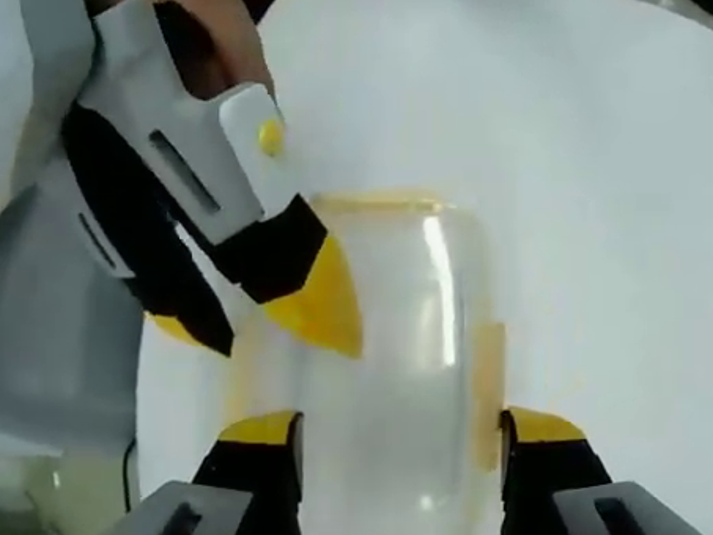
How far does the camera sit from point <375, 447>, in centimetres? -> Its depth is about 18.3 cm.
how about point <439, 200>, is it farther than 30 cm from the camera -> no
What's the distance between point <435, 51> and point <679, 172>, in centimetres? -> Roughly 27.9 cm.
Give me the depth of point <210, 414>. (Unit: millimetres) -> It's roughly 213 mm from the lens.
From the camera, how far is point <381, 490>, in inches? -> Looks like 6.8 in.
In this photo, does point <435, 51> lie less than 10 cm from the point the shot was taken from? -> no
